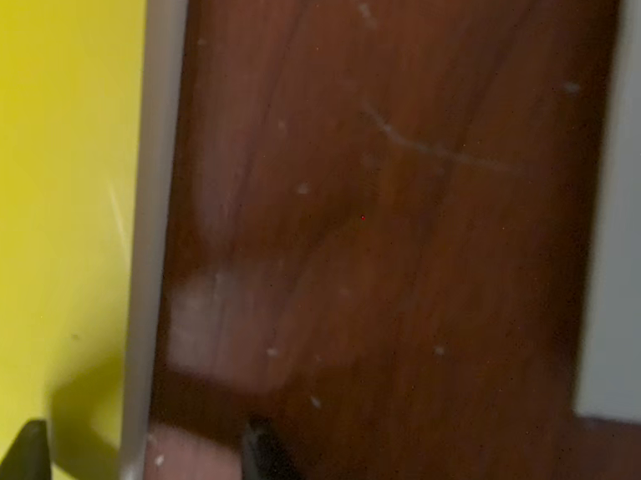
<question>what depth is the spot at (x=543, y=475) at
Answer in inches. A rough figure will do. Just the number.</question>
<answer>4</answer>
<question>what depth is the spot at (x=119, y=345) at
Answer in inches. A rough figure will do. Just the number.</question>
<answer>4</answer>
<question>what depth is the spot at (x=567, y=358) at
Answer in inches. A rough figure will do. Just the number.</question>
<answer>4</answer>
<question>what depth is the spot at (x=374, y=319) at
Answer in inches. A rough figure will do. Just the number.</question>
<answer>4</answer>
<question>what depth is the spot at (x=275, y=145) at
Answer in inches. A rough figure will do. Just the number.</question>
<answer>3</answer>
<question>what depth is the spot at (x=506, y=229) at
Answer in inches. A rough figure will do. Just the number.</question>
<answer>3</answer>
